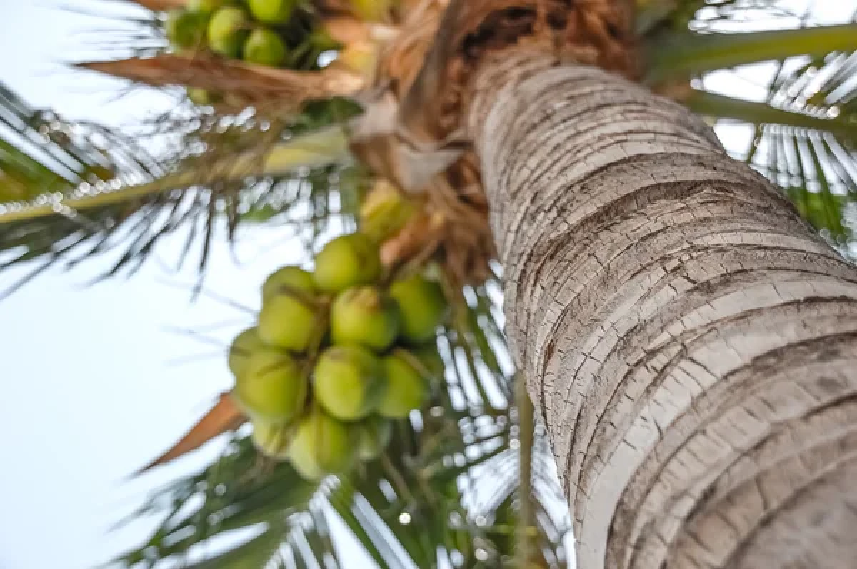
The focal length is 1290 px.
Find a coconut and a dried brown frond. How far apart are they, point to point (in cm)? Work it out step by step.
Coconut: pixel (349, 382), depth ≈ 320.5 cm
Dried brown frond: pixel (233, 79), depth ≈ 343.0 cm
Offset across the image ≈ 85.4 cm
Depth offset = 343.0 - 320.5 = 22.5 cm
Straight-line distance = √(offset across the image² + depth offset²) = √(85.4² + 22.5²) = 88.3 cm
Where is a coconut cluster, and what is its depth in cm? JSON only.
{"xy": [337, 359], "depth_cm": 323.4}
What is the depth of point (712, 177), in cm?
210.6
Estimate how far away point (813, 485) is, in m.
1.70
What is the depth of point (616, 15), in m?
3.26
